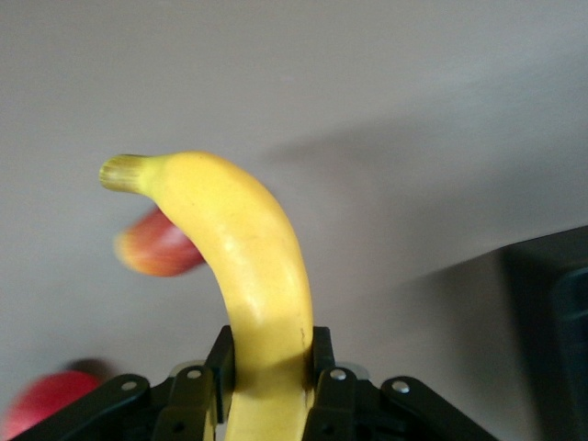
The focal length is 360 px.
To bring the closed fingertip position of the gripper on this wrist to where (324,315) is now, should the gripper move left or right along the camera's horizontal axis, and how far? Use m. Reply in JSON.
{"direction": "right", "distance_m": 0.037}

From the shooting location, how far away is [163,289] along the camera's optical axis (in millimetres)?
353

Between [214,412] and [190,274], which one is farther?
[190,274]

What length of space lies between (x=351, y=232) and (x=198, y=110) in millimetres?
178

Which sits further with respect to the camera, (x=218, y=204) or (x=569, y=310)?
(x=569, y=310)

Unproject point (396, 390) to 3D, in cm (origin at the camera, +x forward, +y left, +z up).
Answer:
(10.9, -3.1, -5.1)

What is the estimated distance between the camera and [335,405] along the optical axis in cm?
9.8

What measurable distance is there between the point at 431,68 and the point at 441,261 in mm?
168

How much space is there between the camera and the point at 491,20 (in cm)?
28.9

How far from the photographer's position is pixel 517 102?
29.7 centimetres

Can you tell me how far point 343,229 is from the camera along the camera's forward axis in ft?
1.073

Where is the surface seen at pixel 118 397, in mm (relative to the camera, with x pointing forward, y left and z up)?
(103, 52, -51)

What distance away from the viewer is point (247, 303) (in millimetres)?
133

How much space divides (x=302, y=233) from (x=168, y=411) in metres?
0.245

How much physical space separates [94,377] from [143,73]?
31.4 cm

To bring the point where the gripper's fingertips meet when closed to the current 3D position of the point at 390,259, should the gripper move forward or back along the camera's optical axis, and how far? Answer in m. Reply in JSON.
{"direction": "forward", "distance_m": 0.163}

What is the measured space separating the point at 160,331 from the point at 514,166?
368mm

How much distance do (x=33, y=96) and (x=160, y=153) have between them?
0.440ft

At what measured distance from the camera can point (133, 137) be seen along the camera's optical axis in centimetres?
33.1

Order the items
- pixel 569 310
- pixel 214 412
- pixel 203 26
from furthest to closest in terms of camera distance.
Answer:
pixel 203 26 → pixel 569 310 → pixel 214 412

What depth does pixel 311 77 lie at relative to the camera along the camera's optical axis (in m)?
0.309

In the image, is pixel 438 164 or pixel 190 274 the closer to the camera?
pixel 438 164

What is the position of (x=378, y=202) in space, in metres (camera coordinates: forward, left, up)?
(0.320, -0.073, 0.020)

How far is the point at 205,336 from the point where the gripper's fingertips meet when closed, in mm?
215

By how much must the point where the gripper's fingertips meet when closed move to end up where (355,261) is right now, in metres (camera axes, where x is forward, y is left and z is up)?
(0.166, -0.064, 0.028)

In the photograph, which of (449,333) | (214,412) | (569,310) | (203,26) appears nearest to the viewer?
(214,412)

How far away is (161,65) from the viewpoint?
319 mm
